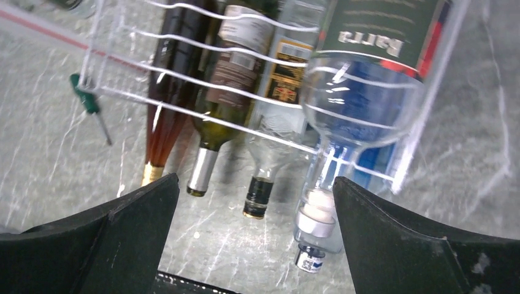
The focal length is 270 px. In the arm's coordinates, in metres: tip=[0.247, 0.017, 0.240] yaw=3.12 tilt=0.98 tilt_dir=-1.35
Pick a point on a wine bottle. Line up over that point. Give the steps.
Wine bottle: at (244, 33)
Going straight down, the gripper lands at: (320, 170)
Gap right in the image: about -0.078 m
Gap up in the image: about 0.171 m
Image right, in the arm's axes = (cos(yaw), sin(yaw)) = (cos(3.12), sin(3.12)) = (-1.000, 0.022)
Image up, in the arm's axes = (-sin(yaw), cos(yaw)) = (-0.022, -1.000)
Move = gap right * image right + gap up * image up = -0.078 * (-1.000, 0.022) + 0.171 * (-0.022, -1.000) = (0.074, -0.173) m
Goal = tip + move = (0.247, 0.017) + (0.074, -0.173) = (0.321, -0.156) m
Length of the move = sqrt(0.074^2 + (-0.173)^2) = 0.188 m
Lined up to begin with (within 0.02 m)? 0.188 >= 0.02, so no
